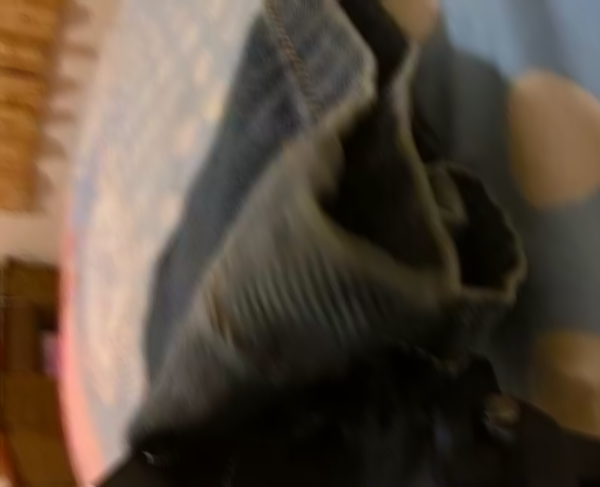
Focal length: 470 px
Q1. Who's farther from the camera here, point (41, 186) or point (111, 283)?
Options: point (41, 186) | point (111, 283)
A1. point (41, 186)

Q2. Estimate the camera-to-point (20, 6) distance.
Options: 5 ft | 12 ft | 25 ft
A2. 5 ft

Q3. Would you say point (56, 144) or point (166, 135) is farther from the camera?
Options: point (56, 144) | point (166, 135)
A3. point (56, 144)

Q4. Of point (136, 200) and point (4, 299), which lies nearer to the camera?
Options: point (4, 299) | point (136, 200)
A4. point (136, 200)

